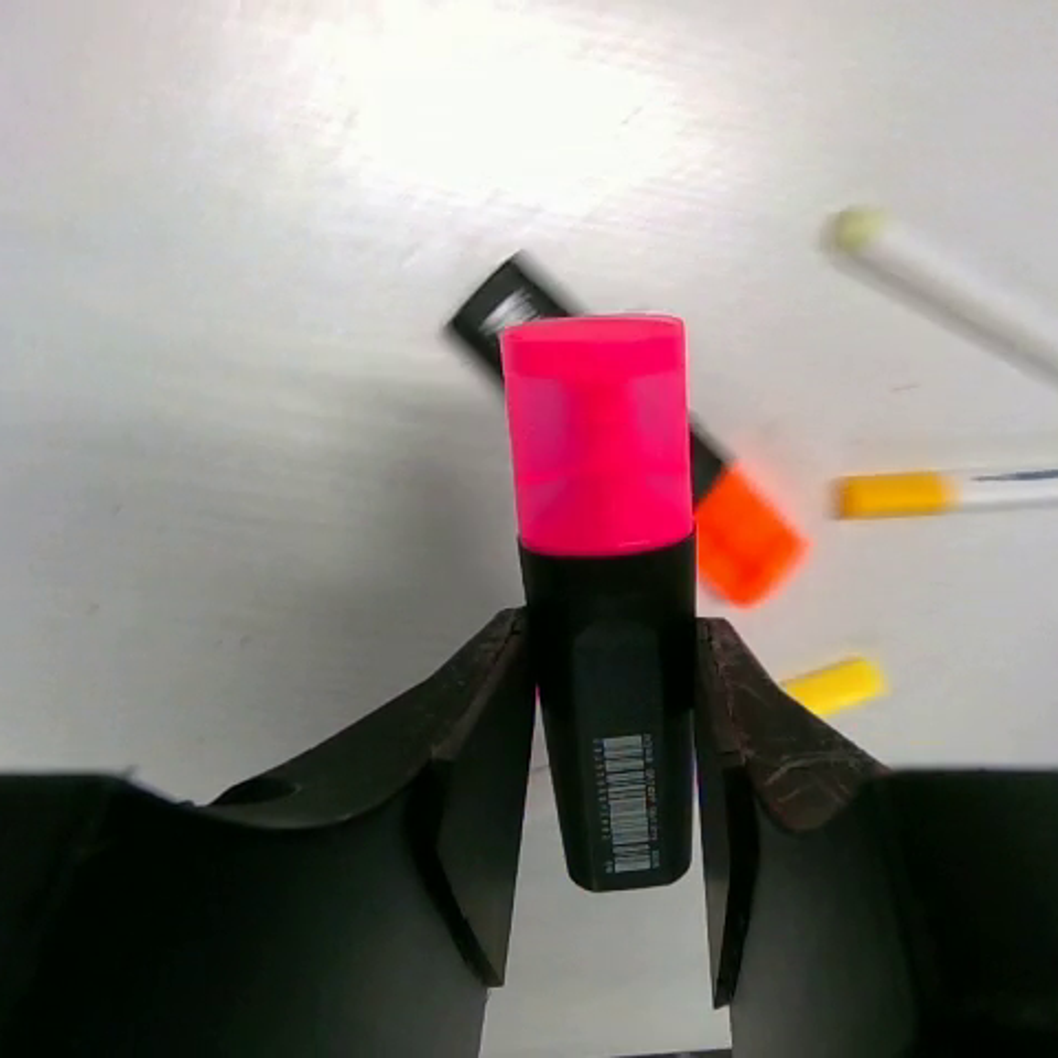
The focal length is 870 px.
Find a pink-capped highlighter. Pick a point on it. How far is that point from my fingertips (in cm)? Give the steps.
Where the fingertips would meet: at (615, 635), depth ≈ 14.9 cm
Pink-capped highlighter: at (602, 552), depth ≈ 12.9 cm
Forward = object depth - fingertip depth = 12.9 - 14.9 = -2.0 cm
Right of the fingertips ≈ -0.1 cm
Down from the fingertips ≈ -1.5 cm
Straight-line distance = sqrt(forward^2 + right^2 + down^2) = sqrt((-2.0)^2 + (-0.1)^2 + (-1.5)^2) = 2.5 cm
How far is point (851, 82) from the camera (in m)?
0.209
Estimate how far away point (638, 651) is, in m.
0.135
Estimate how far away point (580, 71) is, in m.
0.193
